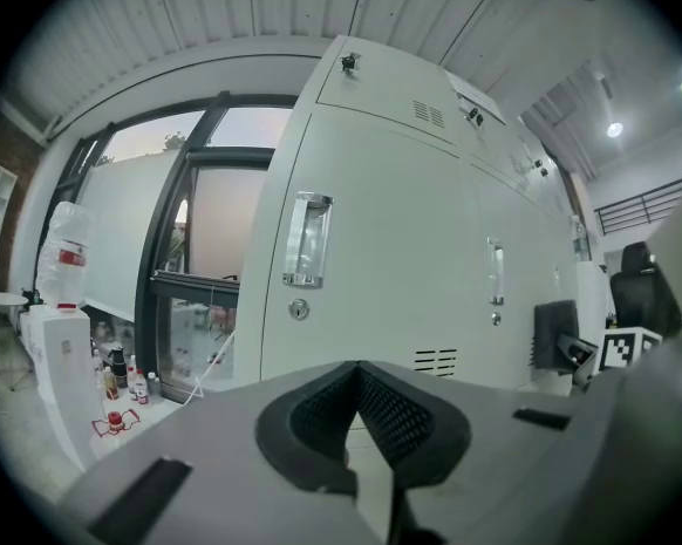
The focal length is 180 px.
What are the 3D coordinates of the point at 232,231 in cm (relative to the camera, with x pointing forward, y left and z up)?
(104.1, 70.1, 26.3)

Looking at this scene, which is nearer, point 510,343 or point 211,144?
point 510,343

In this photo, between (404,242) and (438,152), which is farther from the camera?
(438,152)

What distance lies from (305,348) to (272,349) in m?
0.034

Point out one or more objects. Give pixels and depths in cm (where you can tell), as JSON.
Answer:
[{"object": "locker door", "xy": [375, 265], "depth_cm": 19.9}, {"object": "handle", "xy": [306, 242], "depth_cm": 19.1}, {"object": "window", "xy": [200, 265]}]

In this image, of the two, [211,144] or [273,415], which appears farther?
[211,144]

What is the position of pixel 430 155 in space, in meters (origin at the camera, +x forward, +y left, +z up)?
(0.237, -0.144, 0.193)

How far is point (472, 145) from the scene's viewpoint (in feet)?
0.866

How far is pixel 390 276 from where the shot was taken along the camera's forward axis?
0.200 m

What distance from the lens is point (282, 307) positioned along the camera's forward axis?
0.585 feet

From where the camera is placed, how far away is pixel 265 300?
176 mm

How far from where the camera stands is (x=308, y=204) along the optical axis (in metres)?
0.196

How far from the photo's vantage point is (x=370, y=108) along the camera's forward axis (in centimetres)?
23.4

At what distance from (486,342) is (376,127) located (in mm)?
380

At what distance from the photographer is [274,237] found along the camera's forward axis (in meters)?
0.186

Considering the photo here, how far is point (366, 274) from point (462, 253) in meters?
0.151

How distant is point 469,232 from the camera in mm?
228

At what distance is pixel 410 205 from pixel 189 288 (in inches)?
42.49
